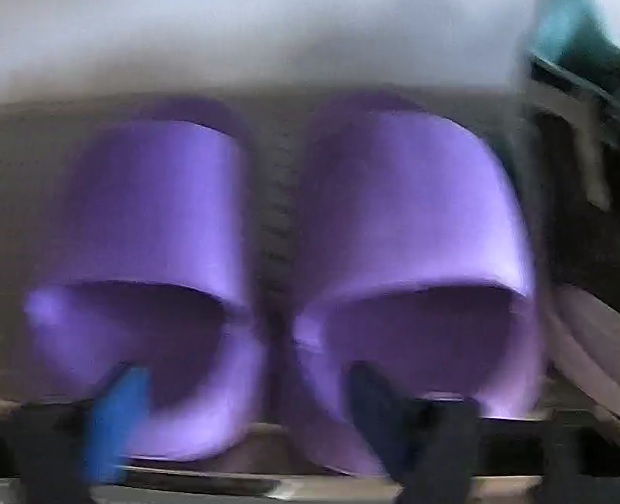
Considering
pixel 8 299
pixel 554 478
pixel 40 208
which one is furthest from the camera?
pixel 40 208

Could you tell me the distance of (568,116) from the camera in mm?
248

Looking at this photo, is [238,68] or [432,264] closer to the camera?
[432,264]

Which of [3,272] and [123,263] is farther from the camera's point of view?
[3,272]

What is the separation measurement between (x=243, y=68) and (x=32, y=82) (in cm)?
17.5

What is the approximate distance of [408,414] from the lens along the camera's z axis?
9.6cm

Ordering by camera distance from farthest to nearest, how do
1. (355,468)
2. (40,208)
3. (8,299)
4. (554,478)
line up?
(40,208) → (8,299) → (355,468) → (554,478)

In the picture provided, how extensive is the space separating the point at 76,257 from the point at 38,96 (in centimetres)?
29.6

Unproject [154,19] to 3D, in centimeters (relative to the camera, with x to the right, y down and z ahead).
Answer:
(-11.1, -17.0, 38.3)

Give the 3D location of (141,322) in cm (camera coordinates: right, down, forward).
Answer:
(-6.3, 2.7, 20.9)

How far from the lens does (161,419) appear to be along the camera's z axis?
182mm

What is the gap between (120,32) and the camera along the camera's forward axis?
38.8 cm

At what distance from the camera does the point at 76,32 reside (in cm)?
38.6

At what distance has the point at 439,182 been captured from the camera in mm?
203

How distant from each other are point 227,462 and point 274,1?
0.311 metres

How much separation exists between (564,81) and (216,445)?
230mm

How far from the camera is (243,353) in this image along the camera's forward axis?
7.67 inches

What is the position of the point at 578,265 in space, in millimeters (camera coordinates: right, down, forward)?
(105, 5, 207)

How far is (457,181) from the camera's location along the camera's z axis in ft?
0.670

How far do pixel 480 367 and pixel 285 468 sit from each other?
0.075 meters

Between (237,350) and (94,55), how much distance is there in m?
0.309

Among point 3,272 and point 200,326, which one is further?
point 3,272

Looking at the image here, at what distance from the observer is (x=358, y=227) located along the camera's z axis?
199 millimetres
